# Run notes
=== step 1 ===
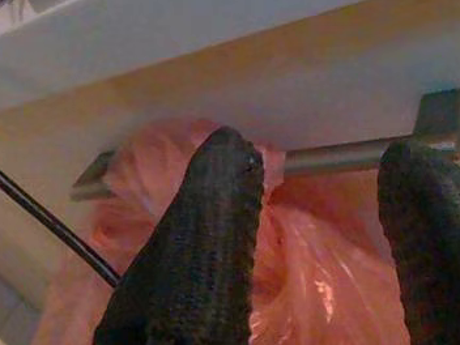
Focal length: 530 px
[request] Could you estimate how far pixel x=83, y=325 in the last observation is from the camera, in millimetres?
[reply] About 290 millimetres.
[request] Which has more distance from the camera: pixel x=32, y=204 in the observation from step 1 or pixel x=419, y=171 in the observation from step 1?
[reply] Farther: pixel x=32, y=204 in the observation from step 1
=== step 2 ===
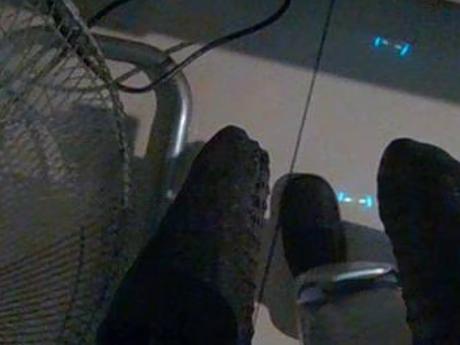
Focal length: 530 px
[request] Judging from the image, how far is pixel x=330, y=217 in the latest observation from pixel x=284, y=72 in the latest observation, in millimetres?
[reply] Around 170 millimetres, point to point.
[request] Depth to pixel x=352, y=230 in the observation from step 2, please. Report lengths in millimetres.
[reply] Estimated at 594 millimetres.
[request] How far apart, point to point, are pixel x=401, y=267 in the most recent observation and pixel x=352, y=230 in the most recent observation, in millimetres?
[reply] Approximately 527 millimetres.
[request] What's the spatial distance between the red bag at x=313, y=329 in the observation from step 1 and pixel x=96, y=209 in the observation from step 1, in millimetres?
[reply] roughly 157 millimetres
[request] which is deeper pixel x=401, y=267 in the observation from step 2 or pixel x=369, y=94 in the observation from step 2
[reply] Pixel x=369, y=94 in the observation from step 2 sits farther back.
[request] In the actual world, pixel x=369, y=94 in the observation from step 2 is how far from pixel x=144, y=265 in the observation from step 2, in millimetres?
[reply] About 544 millimetres, straight-line.
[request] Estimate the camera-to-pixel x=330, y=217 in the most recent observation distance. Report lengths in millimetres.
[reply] Looks like 588 millimetres.
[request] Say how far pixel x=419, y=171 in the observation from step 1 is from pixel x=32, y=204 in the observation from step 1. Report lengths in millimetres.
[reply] That's roughly 239 millimetres.
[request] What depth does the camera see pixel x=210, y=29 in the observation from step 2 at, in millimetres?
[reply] Its depth is about 589 millimetres.
